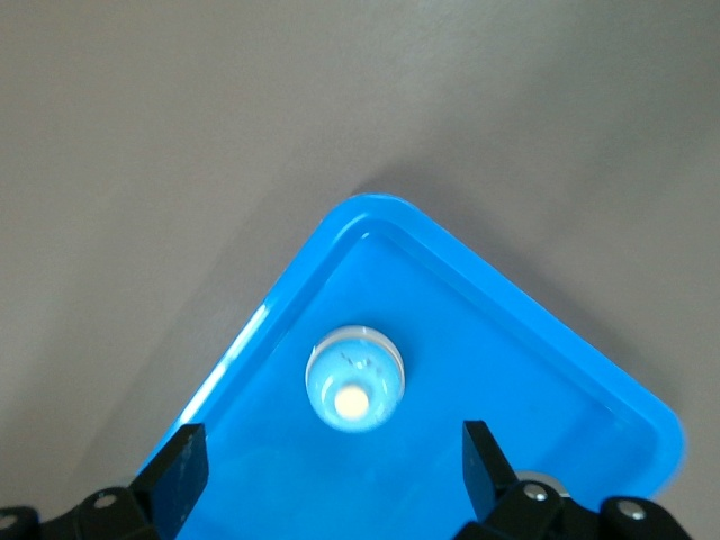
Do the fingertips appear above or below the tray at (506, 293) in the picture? below
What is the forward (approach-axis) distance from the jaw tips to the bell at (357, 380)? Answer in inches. 3.3 inches
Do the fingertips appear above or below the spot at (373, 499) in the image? above
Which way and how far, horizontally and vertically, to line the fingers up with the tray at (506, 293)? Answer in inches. 3.7 inches to the right; 1.5 inches up
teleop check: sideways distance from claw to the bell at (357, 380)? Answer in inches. 0.3 inches to the right
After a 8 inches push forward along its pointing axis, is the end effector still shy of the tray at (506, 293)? no
